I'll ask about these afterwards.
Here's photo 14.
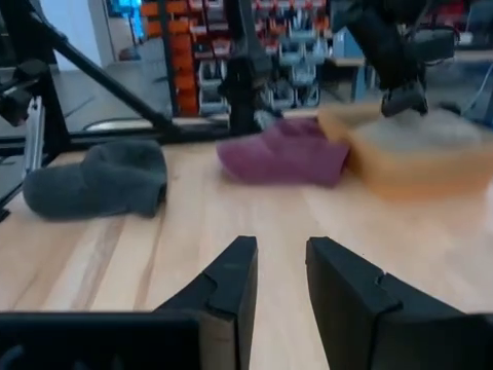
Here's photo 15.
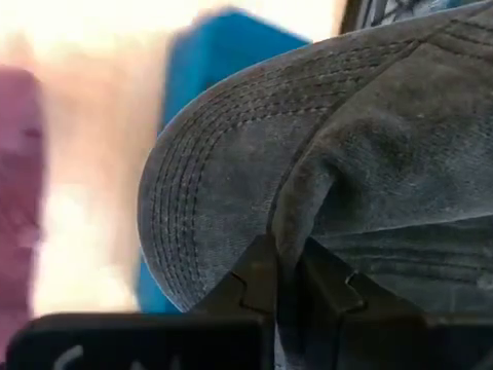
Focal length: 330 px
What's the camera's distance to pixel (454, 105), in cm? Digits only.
8.6
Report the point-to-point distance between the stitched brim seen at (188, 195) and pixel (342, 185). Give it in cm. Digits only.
5.2
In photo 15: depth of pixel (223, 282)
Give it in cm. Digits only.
7.1
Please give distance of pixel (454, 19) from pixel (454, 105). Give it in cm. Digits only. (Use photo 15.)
2.7
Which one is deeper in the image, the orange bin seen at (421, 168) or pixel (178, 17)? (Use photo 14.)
pixel (178, 17)
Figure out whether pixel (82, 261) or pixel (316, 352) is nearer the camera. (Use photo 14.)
pixel (316, 352)
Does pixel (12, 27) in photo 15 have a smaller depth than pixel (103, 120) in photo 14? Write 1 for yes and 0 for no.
1
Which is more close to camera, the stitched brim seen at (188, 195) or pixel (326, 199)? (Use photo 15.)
pixel (326, 199)
